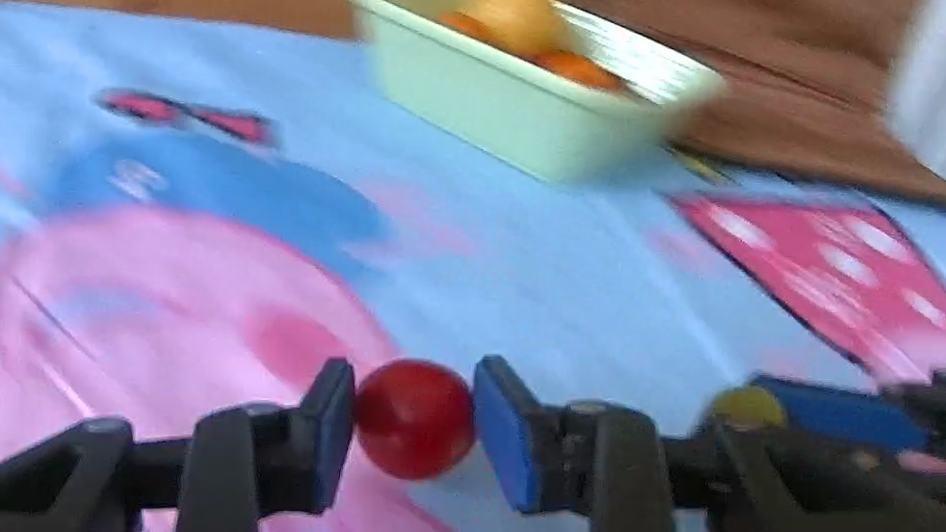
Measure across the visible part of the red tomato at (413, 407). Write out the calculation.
Actual span: about 2.7 cm
Endpoints: (409, 359), (419, 479)
Span in the image = sqrt((419 - 409)^2 + (479 - 359)^2) = 120 px
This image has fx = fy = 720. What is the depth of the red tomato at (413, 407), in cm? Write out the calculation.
Depth = focal length * actual span / span in the image = 720 * 2.7 / 120 = 16.2 cm
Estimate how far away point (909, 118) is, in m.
0.659
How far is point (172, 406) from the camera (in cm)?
17.6
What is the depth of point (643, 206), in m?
0.338
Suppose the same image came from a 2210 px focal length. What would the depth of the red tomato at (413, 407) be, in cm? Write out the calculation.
Depth = focal length * actual span / span in the image = 2210 * 2.7 / 120 = 49.7 cm
